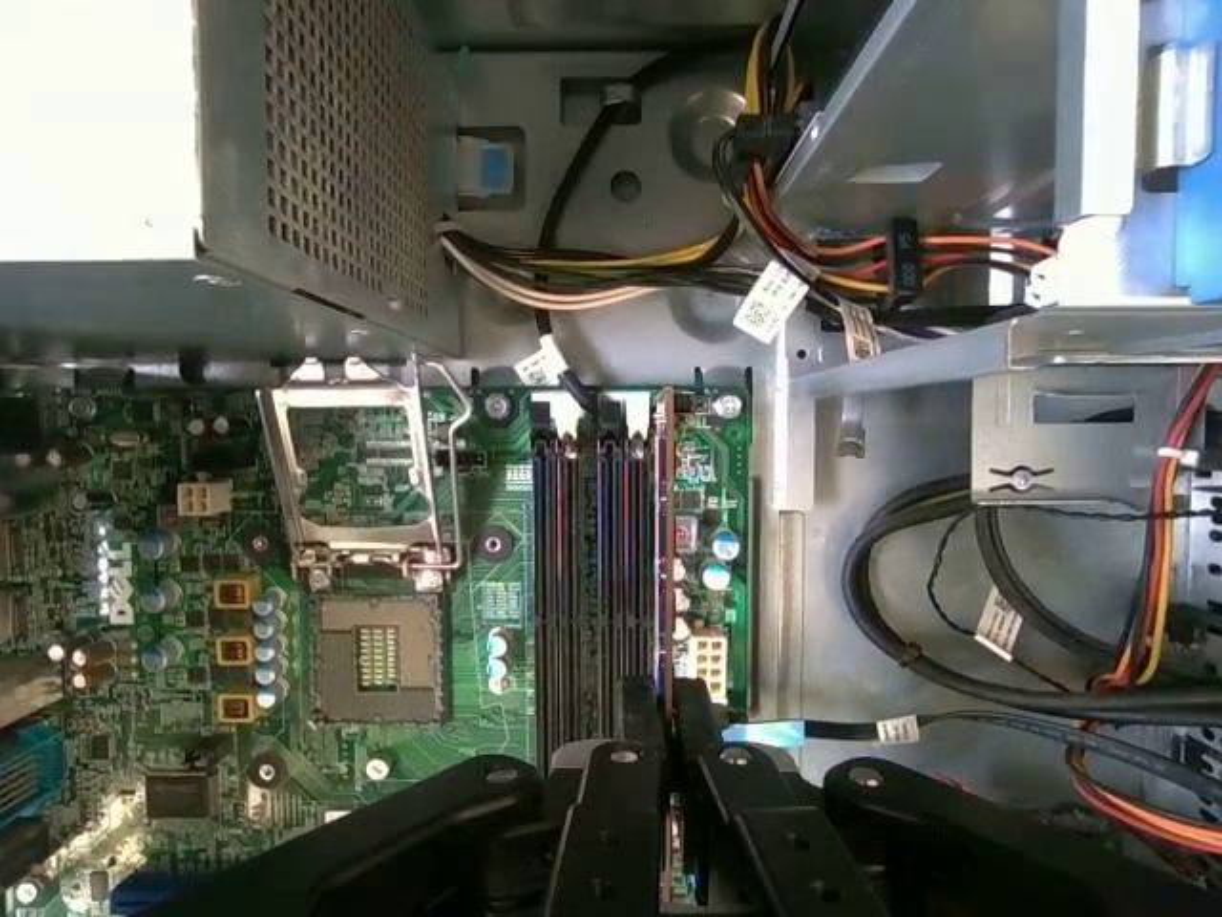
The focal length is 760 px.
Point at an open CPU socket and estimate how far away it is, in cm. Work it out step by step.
Pixel: (377, 652)
Endpoints: (317, 659), (440, 659)
Size in pixels = 440 − 317 = 123 px
Real size ≈ 3.9 cm
Depth = focal length × real size ÷ size in pixels = 760 × 3.9 ÷ 123 = 24.1 cm
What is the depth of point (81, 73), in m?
0.092
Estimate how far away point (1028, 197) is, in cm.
19.5
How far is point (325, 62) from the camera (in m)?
0.133
